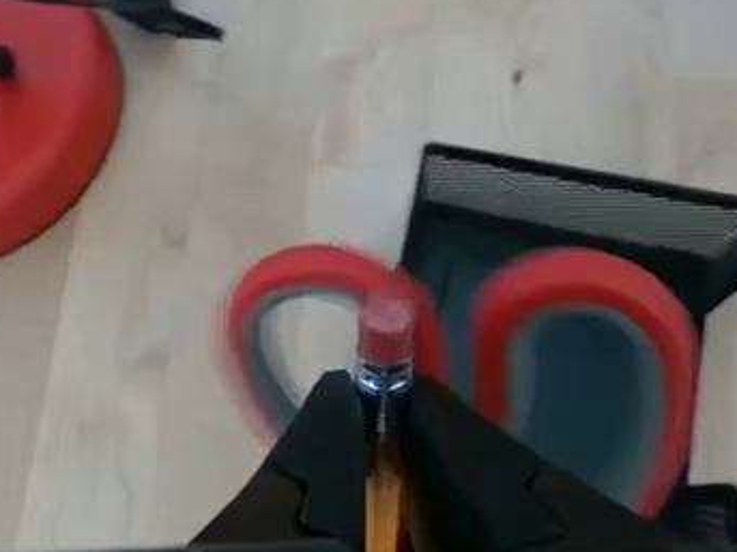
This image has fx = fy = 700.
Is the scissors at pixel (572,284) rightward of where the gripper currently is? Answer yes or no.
yes
